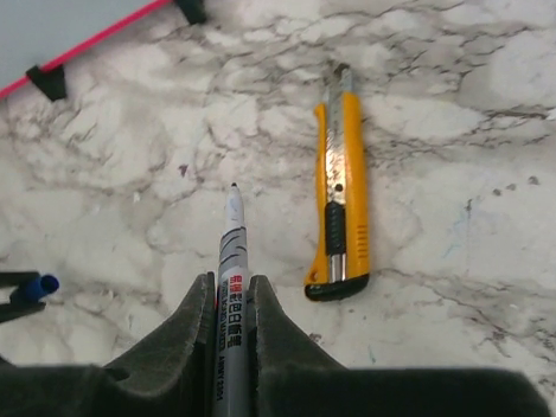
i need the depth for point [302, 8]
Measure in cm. 32.1 cm
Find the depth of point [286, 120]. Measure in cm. 31.5 cm
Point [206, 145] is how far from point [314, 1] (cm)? 12.2 cm
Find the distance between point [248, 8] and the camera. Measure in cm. 33.7 cm
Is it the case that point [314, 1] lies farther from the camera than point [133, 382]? yes
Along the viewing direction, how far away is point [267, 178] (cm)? 31.5 cm
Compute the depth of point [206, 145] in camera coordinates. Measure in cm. 33.6 cm
